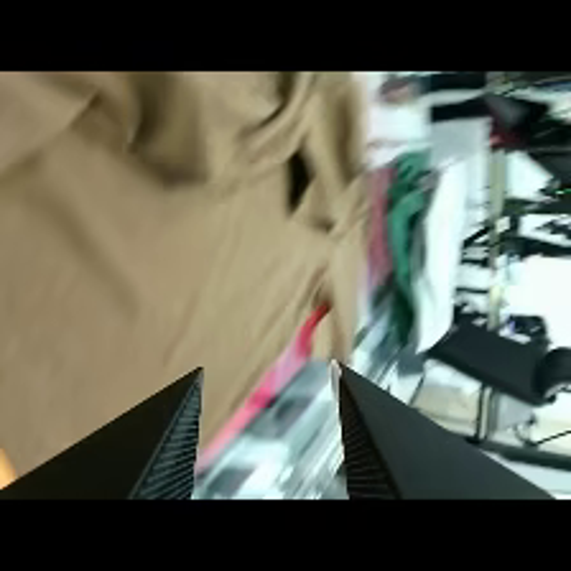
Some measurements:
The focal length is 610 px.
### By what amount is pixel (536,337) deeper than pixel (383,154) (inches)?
92.7 inches.

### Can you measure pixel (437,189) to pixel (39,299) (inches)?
29.7 inches.

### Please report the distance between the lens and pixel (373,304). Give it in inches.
37.0 inches.

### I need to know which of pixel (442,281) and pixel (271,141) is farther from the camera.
Pixel (442,281).

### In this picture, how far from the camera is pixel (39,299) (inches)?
12.7 inches.

